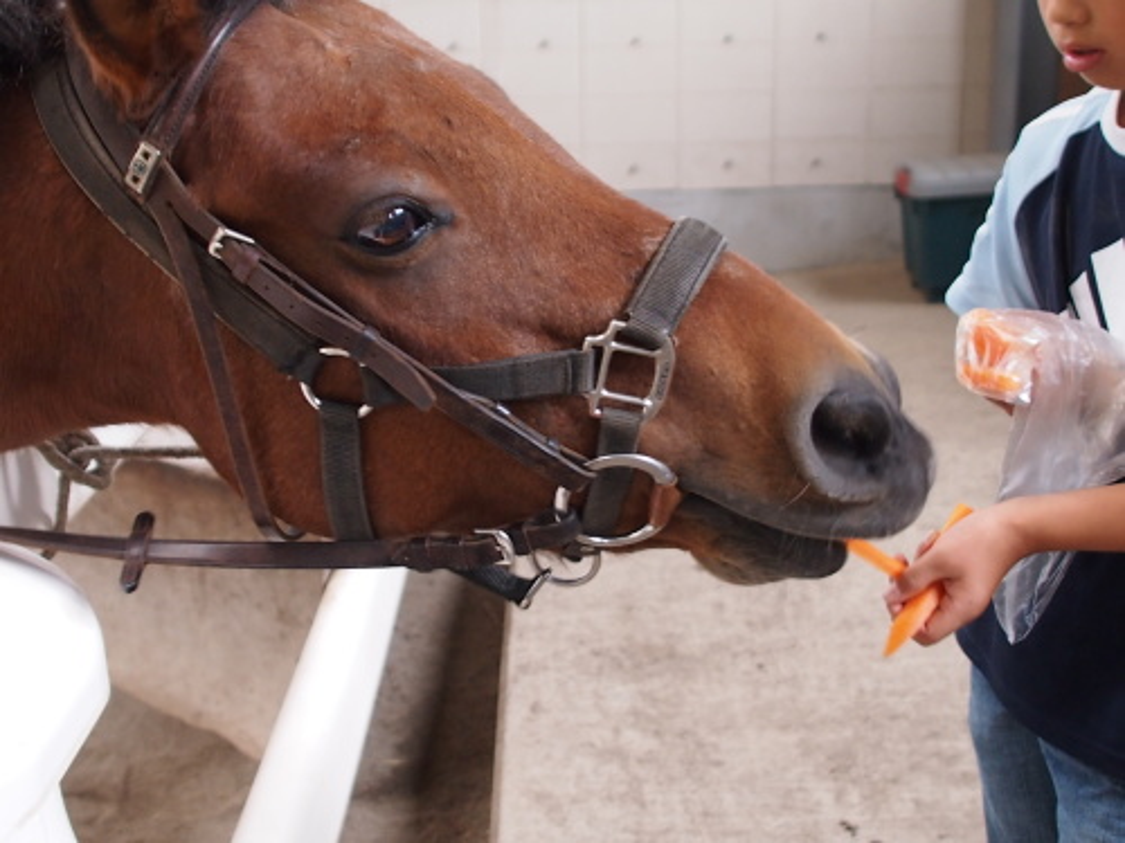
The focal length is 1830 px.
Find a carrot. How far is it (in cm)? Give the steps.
Location: (914, 603)
Edge pixels: (894, 653), (957, 504)
Apparent size = √((957 − 894)² + (653 − 504)²) = 162 px
Real size ≈ 11.7 cm
Depth = focal length × real size / apparent size = 1830 × 11.7 / 162 = 132.2 cm
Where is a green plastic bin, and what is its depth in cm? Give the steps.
Location: (943, 216)
Edge pixels: (921, 291), (961, 156)
Apparent size = √((961 − 921)² + (291 − 156)²) = 141 px
Real size ≈ 32.1 cm
Depth = focal length × real size / apparent size = 1830 × 32.1 / 141 = 416.6 cm
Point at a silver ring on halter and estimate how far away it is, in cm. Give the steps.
Location: (619, 461)
Edge pixels: (581, 542), (653, 459)
Apparent size = √((653 − 581)² + (542 − 459)²) = 110 px
Real size ≈ 8.1 cm
Depth = focal length × real size / apparent size = 1830 × 8.1 / 110 = 134.8 cm
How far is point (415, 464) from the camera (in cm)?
138.6
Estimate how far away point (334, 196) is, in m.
1.306
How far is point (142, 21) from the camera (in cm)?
132.4
